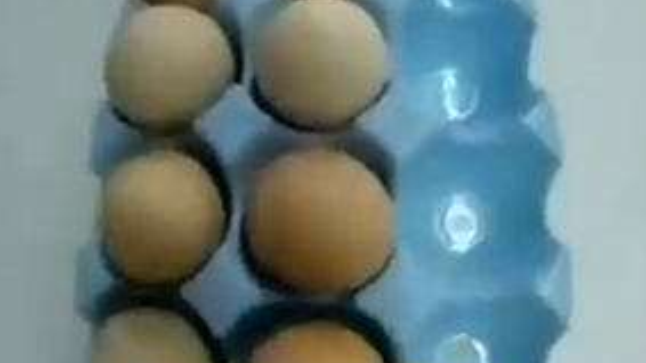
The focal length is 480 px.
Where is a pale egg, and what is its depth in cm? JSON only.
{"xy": [160, 197], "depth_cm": 11.9}
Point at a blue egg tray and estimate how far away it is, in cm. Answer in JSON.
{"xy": [459, 135], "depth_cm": 13.9}
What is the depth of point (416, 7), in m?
0.147
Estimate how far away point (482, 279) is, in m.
0.127
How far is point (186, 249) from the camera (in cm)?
12.1
